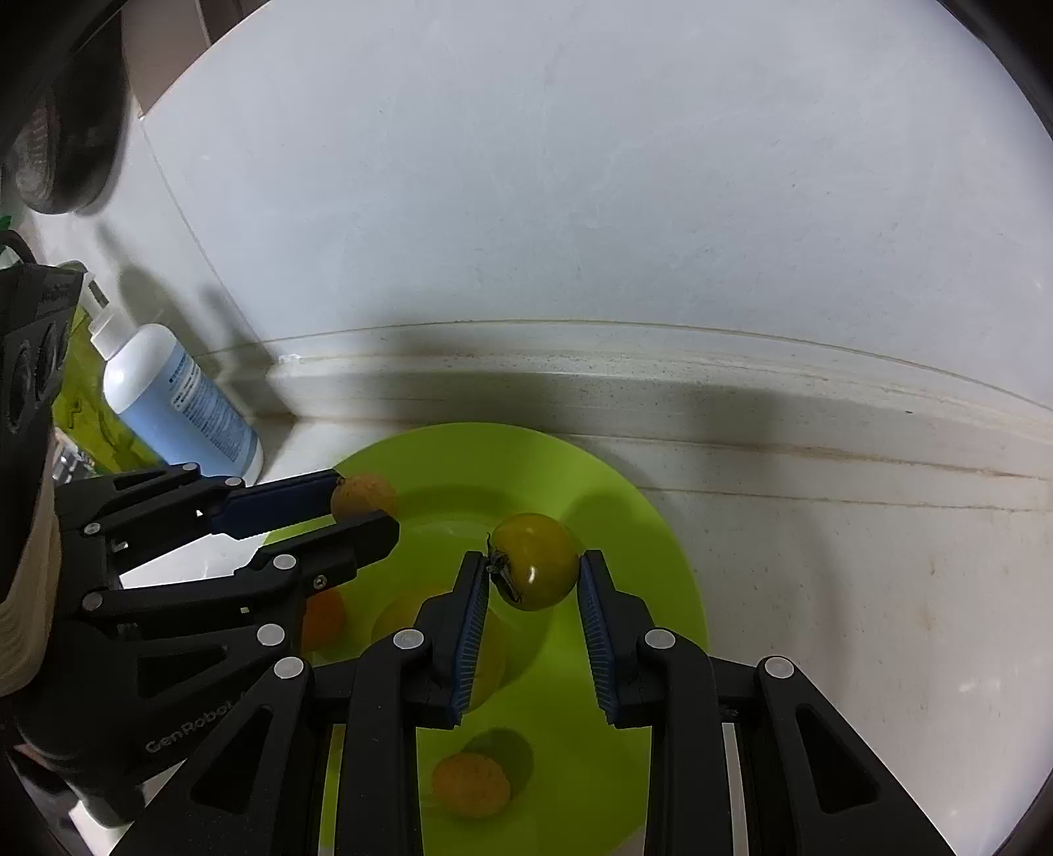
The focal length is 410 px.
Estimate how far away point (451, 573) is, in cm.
17.6
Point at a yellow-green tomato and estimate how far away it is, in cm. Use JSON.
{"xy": [535, 561], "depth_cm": 10.8}
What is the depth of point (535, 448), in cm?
19.1
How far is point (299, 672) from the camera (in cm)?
6.1
